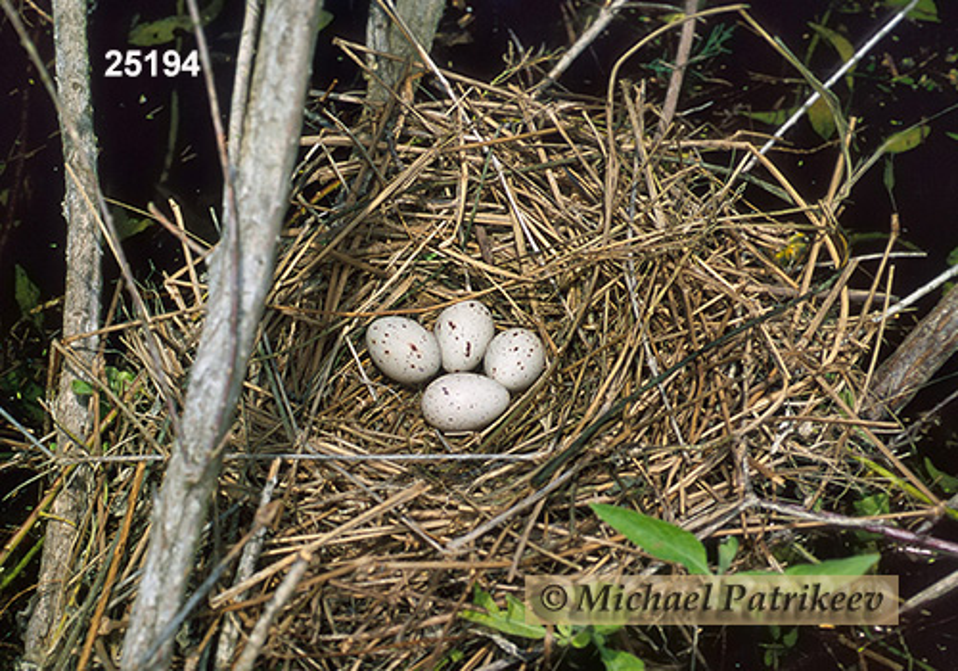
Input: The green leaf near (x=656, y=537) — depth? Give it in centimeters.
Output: It's about 50.7 centimetres away.
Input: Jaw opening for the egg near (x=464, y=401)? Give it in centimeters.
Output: Around 3.1 centimetres, I'd say.
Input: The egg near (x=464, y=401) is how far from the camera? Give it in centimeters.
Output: Close to 66.0 centimetres.
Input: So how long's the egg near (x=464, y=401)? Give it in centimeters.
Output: I'd put the egg near (x=464, y=401) at 4.6 centimetres.
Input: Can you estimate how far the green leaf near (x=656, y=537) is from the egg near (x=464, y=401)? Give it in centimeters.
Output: My estimate is 17.9 centimetres.
